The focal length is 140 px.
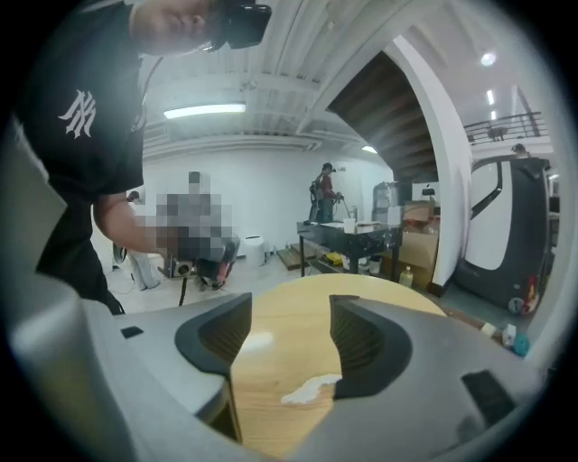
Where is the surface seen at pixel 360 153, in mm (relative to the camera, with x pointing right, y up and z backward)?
(2128, 2205, -3459)

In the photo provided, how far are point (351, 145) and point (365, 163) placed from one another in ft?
2.925

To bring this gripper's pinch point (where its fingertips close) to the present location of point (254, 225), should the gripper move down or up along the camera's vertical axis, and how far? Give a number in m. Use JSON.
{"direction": "up", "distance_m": 0.130}

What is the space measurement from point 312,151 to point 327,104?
149.7cm

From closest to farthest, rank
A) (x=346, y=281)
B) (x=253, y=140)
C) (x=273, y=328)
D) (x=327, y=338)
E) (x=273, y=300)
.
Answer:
(x=327, y=338)
(x=273, y=328)
(x=273, y=300)
(x=346, y=281)
(x=253, y=140)

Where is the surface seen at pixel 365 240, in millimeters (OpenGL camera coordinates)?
(445, -69, -730)

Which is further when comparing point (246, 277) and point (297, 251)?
point (297, 251)

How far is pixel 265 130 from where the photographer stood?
254.0 centimetres

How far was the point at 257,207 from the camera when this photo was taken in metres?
2.906

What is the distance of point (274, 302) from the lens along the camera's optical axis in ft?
1.371

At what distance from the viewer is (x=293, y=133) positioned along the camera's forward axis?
2.739 m

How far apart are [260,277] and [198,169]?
2561 mm

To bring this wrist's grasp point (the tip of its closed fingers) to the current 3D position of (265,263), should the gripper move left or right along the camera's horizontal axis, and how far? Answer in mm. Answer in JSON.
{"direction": "left", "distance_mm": 444}

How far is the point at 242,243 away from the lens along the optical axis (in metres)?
2.880

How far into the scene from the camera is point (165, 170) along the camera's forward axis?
7.447 feet

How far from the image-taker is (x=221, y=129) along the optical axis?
223.7 cm

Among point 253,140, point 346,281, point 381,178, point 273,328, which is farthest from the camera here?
point 381,178

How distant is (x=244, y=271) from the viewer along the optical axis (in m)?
2.385

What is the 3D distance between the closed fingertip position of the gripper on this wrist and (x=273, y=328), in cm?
29.1

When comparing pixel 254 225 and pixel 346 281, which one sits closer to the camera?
pixel 346 281

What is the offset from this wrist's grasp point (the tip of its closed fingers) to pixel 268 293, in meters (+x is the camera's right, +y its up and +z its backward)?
(-0.065, -0.185, -0.363)

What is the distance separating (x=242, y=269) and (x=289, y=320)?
2.390m

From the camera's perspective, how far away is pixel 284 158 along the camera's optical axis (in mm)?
2942

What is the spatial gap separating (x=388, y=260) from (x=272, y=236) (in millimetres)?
2336

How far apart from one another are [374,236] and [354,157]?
143.56 inches

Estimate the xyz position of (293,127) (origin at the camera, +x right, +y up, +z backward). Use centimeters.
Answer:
(11.8, 216.5, -253.9)

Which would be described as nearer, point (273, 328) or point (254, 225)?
point (273, 328)
